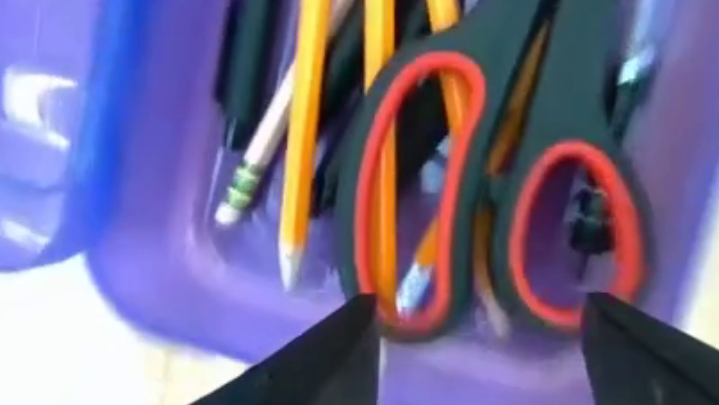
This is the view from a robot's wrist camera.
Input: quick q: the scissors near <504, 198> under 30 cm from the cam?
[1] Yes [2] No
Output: [1]
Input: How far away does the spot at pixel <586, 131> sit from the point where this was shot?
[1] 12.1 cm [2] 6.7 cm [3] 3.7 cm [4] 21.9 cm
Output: [1]
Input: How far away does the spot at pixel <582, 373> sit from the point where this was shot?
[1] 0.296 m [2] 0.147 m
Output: [2]
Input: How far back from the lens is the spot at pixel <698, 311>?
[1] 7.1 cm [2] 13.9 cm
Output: [2]
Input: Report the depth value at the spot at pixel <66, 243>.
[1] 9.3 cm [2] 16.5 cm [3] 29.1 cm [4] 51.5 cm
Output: [2]
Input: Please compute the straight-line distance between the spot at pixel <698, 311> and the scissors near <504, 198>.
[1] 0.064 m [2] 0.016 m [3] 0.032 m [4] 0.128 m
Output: [1]
